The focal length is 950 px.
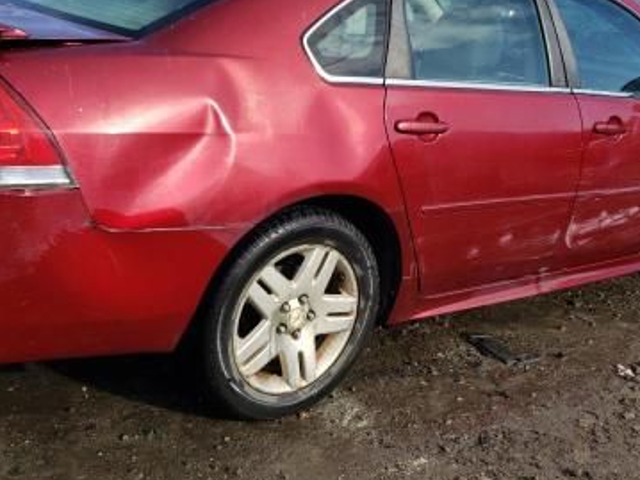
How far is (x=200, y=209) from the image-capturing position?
2715 mm

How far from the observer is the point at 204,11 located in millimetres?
2871

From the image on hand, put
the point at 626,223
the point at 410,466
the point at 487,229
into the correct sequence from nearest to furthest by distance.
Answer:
the point at 410,466, the point at 487,229, the point at 626,223

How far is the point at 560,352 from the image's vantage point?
155 inches

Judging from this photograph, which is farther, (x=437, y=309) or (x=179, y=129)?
(x=437, y=309)

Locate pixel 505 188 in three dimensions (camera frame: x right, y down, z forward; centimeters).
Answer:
(68, -19, 350)

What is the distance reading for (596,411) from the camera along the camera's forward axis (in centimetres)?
347

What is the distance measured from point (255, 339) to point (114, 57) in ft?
3.26

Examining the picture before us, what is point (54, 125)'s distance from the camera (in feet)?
8.07

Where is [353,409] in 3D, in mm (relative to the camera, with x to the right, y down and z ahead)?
(116, 581, 3321)

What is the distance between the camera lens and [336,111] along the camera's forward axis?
118 inches

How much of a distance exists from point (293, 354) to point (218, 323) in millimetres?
332

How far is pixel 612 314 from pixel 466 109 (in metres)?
1.59

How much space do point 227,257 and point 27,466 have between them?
0.83 m

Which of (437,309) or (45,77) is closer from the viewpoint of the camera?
(45,77)

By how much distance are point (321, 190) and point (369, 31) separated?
1.97 feet

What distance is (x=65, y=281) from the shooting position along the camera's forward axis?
2569 mm

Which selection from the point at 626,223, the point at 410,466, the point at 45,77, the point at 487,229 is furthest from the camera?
the point at 626,223

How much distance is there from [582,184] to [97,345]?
2062 mm

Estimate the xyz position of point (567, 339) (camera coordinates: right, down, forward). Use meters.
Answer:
(1.05, 0.42, 4.09)

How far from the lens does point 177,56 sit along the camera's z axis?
106 inches

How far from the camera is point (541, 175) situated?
143 inches

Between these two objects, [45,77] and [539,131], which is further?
[539,131]
